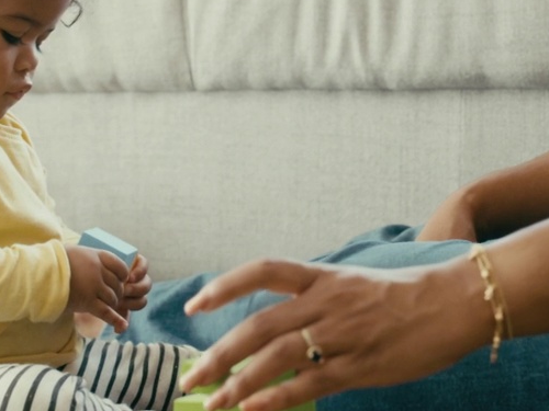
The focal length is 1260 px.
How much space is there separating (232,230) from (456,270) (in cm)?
93

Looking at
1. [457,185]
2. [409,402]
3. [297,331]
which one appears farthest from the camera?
[457,185]

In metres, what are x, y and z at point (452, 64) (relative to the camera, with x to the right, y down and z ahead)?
(0.20, -0.16, 1.44)

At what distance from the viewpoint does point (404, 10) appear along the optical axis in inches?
57.1

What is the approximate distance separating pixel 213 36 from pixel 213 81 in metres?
0.06

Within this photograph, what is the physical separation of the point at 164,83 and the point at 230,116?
9 cm

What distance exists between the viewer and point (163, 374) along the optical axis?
106 centimetres

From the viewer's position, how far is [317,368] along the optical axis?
596mm

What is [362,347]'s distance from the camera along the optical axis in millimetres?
594

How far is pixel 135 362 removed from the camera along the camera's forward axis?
107 centimetres

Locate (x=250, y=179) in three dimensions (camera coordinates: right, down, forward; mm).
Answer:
(-29, -32, 1520)

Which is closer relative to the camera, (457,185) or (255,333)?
(255,333)

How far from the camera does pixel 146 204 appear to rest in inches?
61.5

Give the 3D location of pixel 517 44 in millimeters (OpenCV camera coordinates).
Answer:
(266, -178, 1413)

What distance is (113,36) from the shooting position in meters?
1.54

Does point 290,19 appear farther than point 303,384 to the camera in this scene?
Yes

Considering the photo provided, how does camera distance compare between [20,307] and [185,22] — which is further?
[185,22]

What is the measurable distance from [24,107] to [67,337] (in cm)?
67

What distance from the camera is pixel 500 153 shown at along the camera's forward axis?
1.45 meters

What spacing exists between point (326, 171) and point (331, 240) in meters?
0.08

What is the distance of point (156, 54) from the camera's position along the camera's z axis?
5.02 ft

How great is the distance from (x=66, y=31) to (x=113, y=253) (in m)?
0.66

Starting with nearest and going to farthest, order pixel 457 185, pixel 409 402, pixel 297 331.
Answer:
pixel 297 331 < pixel 409 402 < pixel 457 185
